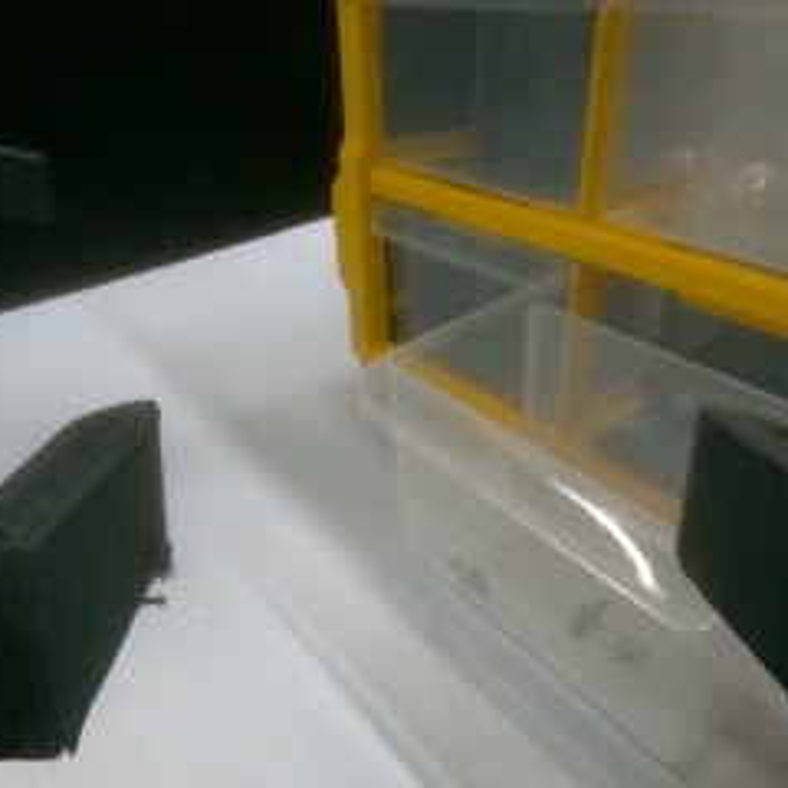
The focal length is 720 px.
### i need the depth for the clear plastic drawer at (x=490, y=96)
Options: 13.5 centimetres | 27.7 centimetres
27.7 centimetres

